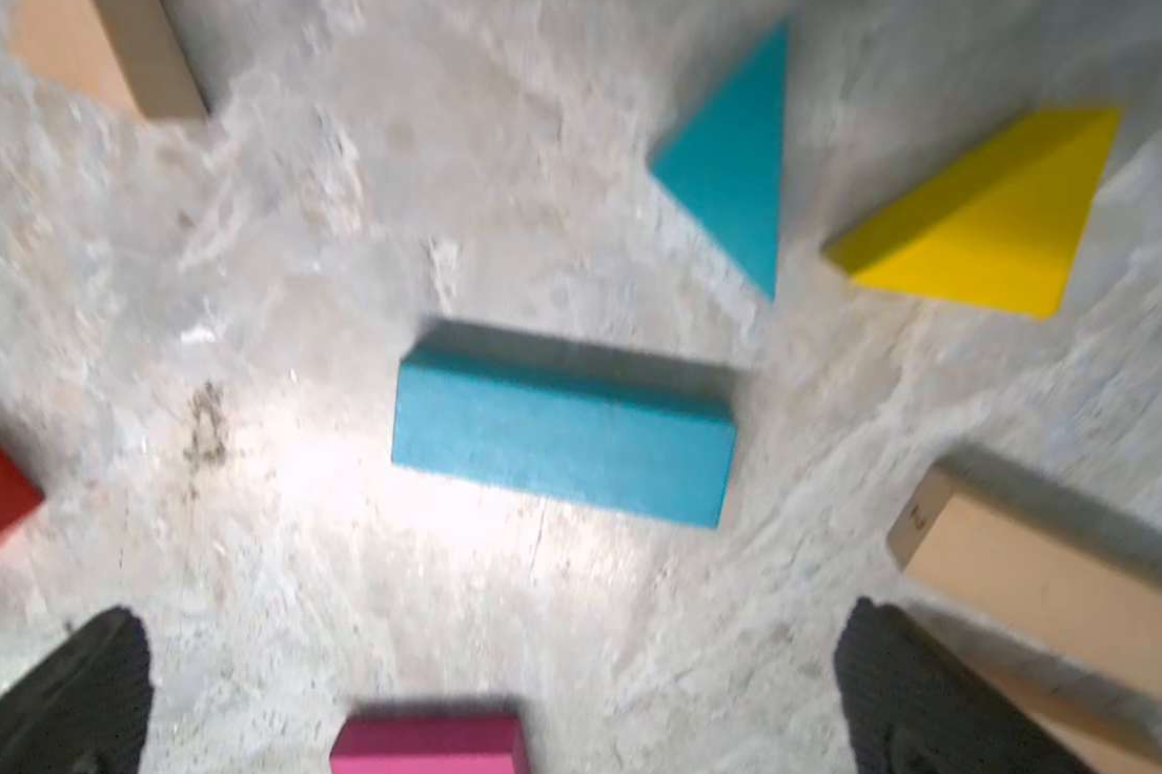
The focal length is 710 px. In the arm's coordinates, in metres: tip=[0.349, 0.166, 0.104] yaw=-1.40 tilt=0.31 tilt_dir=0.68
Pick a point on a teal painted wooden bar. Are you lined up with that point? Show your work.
Teal painted wooden bar: at (528, 429)
Spot straight below the gripper: (547, 426)
Offset right in the picture ≈ -0.004 m
Offset up in the picture ≈ -0.001 m
Picture right, in the arm's axes = (cos(yaw), sin(yaw)) = (cos(-1.40), sin(-1.40)) = (0.170, -0.985)
Picture up, in the arm's axes = (-sin(yaw), cos(yaw)) = (0.985, 0.170)
Move = offset right * picture right + offset up * picture up = -0.004 * (0.170, -0.985) + (-0.001) * (0.985, 0.170) = (-0.002, 0.004) m
Goal = tip + move = (0.349, 0.166) + (-0.002, 0.004) = (0.347, 0.170) m
Length of the move = sqrt((-0.002)^2 + 0.004^2) = 0.004 m
Lined up (within 0.02 m)? 0.004 < 0.02, so yes
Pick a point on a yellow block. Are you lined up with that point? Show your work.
Yellow block: at (977, 241)
Spot straight below the gripper: (547, 426)
Offset right in the picture ≈ 0.091 m
Offset up in the picture ≈ 0.049 m
Picture right, in the arm's axes = (cos(yaw), sin(yaw)) = (cos(-1.40), sin(-1.40)) = (0.170, -0.985)
Picture up, in the arm's axes = (-sin(yaw), cos(yaw)) = (0.985, 0.170)
Move = offset right * picture right + offset up * picture up = 0.091 * (0.170, -0.985) + 0.049 * (0.985, 0.170) = (0.064, -0.081) m
Goal = tip + move = (0.349, 0.166) + (0.064, -0.081) = (0.413, 0.085) m
Length of the move = sqrt(0.064^2 + (-0.081)^2) = 0.103 m
Lined up (within 0.02 m)? 0.103 >= 0.02, so no
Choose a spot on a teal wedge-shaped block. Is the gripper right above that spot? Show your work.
Teal wedge-shaped block: at (717, 166)
Spot straight below the gripper: (547, 426)
Offset right in the picture ≈ 0.037 m
Offset up in the picture ≈ 0.064 m
Picture right, in the arm's axes = (cos(yaw), sin(yaw)) = (cos(-1.40), sin(-1.40)) = (0.170, -0.985)
Picture up, in the arm's axes = (-sin(yaw), cos(yaw)) = (0.985, 0.170)
Move = offset right * picture right + offset up * picture up = 0.037 * (0.170, -0.985) + 0.064 * (0.985, 0.170) = (0.069, -0.026) m
Goal = tip + move = (0.349, 0.166) + (0.069, -0.026) = (0.418, 0.140) m
Length of the move = sqrt(0.069^2 + (-0.026)^2) = 0.074 m
Lined up (within 0.02 m)? 0.074 >= 0.02, so no
